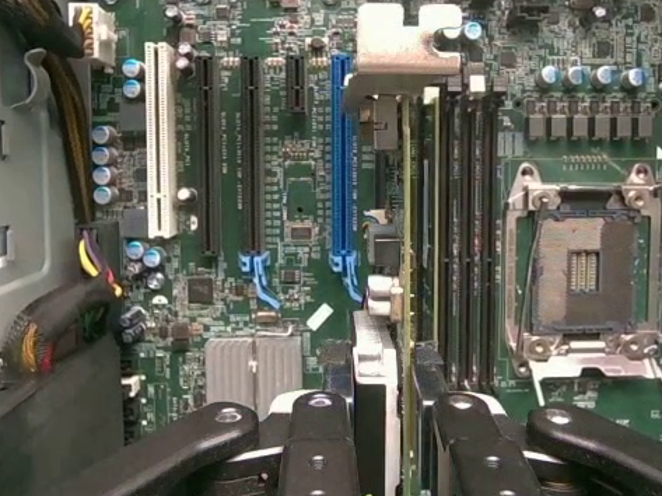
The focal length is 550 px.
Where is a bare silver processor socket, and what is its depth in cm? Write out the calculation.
Position in the image: (588, 271)
Edge pixels: (582, 184), (582, 370)
Apparent size = 370 - 184 = 186 px
Real size: about 8.7 cm
Depth = focal length * real size / apparent size = 550 * 8.7 / 186 = 25.7 cm
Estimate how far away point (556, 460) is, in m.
0.096
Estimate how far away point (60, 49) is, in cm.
19.9
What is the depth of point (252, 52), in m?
0.254
